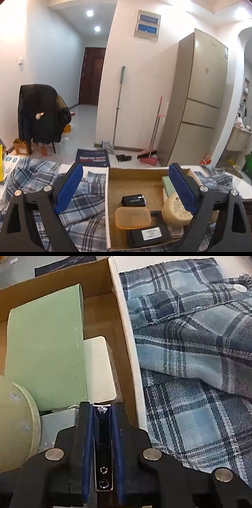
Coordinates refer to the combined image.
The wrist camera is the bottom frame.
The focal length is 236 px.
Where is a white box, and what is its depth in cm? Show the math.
Location: (98, 368)
Edges: (85, 371), (114, 368)
Span in pixels = sqrt((114 - 85)^2 + (371 - 368)^2) = 29 px
Real span: about 1.9 cm
Distance = focal length * real span / span in pixels = 236 * 1.9 / 29 = 15.5 cm
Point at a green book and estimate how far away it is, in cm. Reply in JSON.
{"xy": [46, 353], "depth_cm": 16.3}
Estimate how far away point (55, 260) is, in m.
1.579
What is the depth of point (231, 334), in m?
0.139
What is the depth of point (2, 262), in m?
1.854
